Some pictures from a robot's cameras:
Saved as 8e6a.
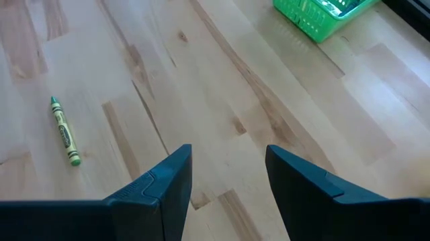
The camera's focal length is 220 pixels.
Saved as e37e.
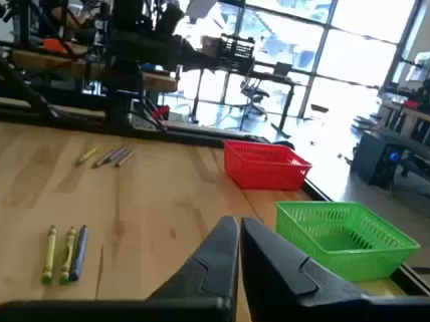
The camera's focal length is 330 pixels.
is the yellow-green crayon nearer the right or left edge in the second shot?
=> left
